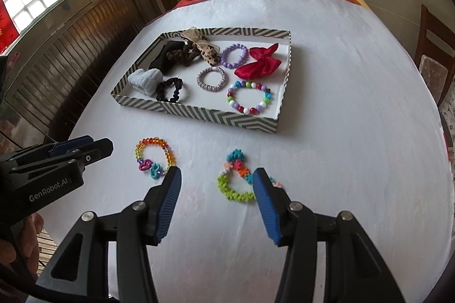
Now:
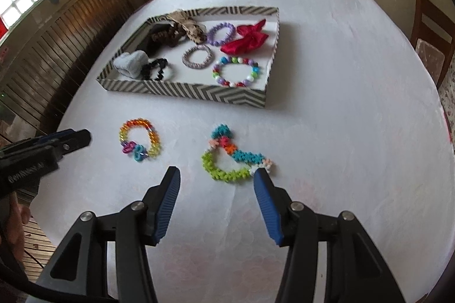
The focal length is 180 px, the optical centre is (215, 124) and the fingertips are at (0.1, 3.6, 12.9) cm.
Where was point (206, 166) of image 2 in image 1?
[222, 187]
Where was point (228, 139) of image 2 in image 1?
[242, 163]
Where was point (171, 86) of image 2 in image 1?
[188, 109]
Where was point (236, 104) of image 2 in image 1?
[249, 129]
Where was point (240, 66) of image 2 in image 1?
[253, 91]
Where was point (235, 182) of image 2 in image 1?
[247, 202]
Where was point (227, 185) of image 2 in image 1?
[239, 205]
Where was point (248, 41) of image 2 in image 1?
[261, 66]
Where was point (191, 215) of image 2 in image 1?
[205, 231]
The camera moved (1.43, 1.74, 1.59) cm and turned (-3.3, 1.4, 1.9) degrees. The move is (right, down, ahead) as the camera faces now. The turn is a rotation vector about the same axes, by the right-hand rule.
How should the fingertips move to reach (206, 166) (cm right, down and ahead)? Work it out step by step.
Match in image 1: (222, 187)
Lens distortion: small
Corrected for the turn = (222, 187) rotated by (3.3, -1.4, -1.9) degrees = (219, 175)
Shift in x = 219 - 206 = 13 px
Pixels from centre = 219 - 215 = 4 px
Depth = (focal length × move right - pixels from centre × move ahead) / shift = (180 × 1.43 - 4 × 1.59) / 13 = (257.4 - 6.36) / 13 = 251.04 / 13 = 19.3 cm
Right of the camera = (x - centre x) × depth / focal length = (206 - 215) × 19.3 / 180 = -1.0 cm
Down from the camera = (y - centre y) × depth / focal length = (166 - 124) × 19.3 / 180 = 4.5 cm
From the fingertips = (right, down, depth) - fingertips = (-1.0, 4.5, 19.3) - (0.1, 3.6, 12.9) = (-1.1, 0.9, 6.4) cm
Is that point where the fingertips would close? no
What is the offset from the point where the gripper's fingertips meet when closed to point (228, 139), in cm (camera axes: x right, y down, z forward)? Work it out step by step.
Match in image 1: (242, 163)
Lens distortion: too large to triangulate
Depth by eye ≈ 20.8 cm
Right of the camera = (x - centre x) × depth / focal length = (228 - 215) × 20.8 / 180 = 1.5 cm
Down from the camera = (y - centre y) × depth / focal length = (139 - 124) × 20.8 / 180 = 1.7 cm
From the fingertips = (right, down, depth) - fingertips = (1.5, 1.7, 20.8) - (0.1, 3.6, 12.9) = (1.4, -1.9, 7.9) cm
Is that point where the fingertips would close? no
